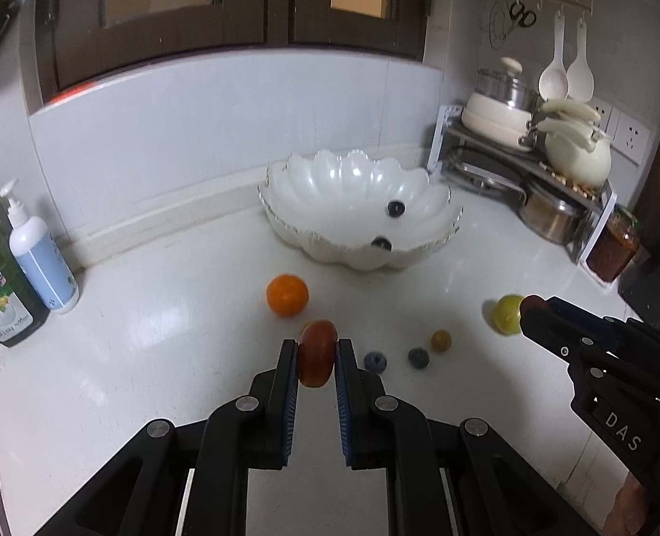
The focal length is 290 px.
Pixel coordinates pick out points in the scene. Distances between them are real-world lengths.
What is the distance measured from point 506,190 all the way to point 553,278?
33.0 centimetres

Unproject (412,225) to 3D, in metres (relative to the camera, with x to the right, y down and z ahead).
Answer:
(0.127, -0.065, 0.435)

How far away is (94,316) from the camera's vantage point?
0.273 m

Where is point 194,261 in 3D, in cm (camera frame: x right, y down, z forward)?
(-17.9, -0.9, 36.2)

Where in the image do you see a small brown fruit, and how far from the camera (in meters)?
[441, 339], 0.279 meters

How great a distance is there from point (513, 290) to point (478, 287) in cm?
6.4

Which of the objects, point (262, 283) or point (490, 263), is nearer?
point (262, 283)

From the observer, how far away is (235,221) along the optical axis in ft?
1.418

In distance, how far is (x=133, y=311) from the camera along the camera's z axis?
0.289m

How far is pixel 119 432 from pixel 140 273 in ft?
0.715

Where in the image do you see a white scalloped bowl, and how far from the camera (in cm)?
[319, 187], 47.8 cm

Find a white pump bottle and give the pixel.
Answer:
(40,254)

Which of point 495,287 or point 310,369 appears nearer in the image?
point 310,369

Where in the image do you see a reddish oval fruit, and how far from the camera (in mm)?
(317, 352), 112 mm

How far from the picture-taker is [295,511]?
165mm

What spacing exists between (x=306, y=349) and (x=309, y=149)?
1.444ft

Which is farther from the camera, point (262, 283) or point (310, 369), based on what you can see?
point (262, 283)

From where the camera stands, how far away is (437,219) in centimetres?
41.0

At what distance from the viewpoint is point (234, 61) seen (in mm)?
314

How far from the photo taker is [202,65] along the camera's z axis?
292 mm

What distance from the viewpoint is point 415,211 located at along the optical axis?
0.449 m
